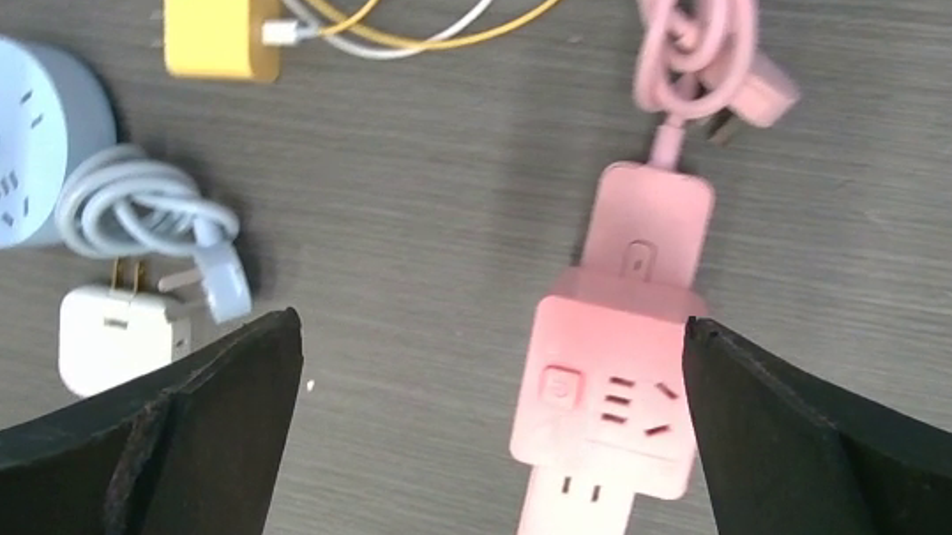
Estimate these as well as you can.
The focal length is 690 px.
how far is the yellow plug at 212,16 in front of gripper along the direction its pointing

roughly 7.2 inches

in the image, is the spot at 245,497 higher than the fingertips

no

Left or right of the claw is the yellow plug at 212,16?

left

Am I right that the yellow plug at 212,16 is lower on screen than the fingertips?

no

